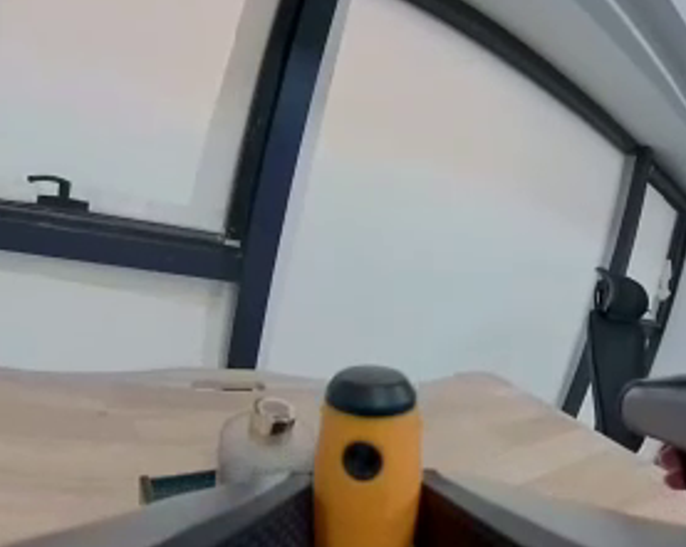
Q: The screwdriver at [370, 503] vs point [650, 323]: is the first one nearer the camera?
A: yes
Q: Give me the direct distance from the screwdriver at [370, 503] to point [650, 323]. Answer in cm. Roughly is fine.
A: 254 cm
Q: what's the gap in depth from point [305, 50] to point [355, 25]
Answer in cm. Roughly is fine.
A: 11 cm
